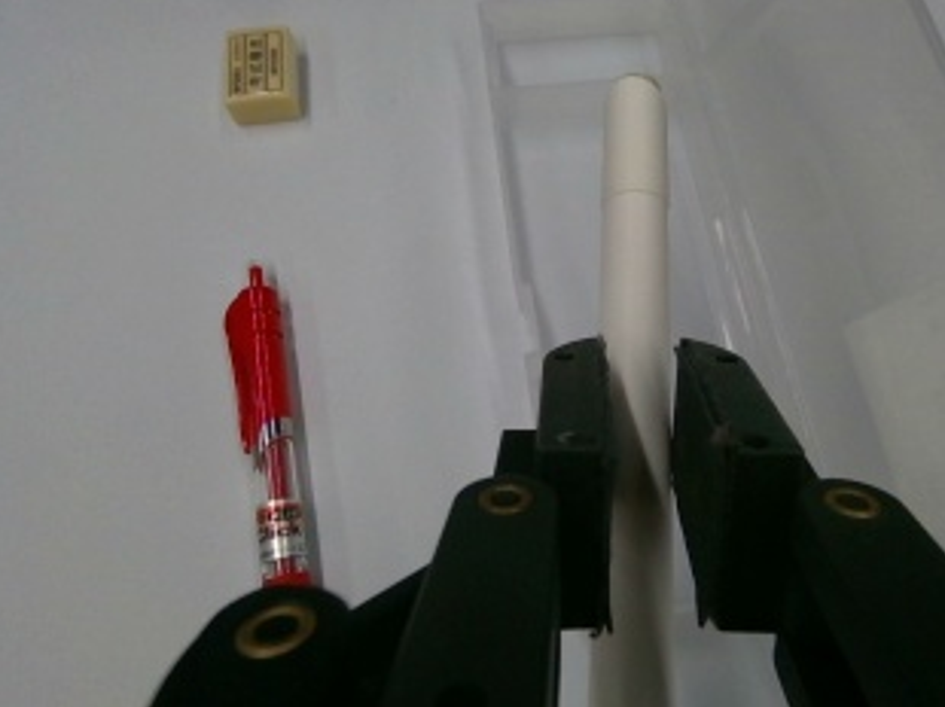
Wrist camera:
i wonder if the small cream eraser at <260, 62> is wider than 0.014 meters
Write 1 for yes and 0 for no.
1

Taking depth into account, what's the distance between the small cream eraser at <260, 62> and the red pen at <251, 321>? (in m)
Approximately 0.098 meters.

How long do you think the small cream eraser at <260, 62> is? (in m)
Approximately 0.035 meters.

